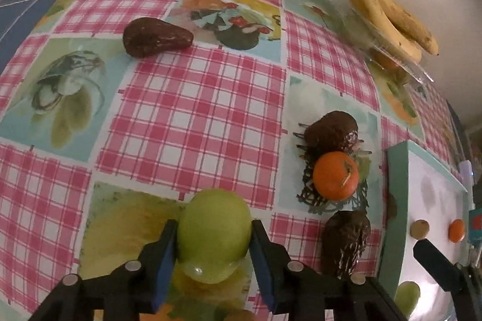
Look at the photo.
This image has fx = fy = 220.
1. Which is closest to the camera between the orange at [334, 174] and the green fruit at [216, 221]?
Going with the green fruit.
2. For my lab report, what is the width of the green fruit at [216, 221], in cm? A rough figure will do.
Around 4 cm, I'd say.
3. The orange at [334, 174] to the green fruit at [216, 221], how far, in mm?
Somewhere around 87 mm.
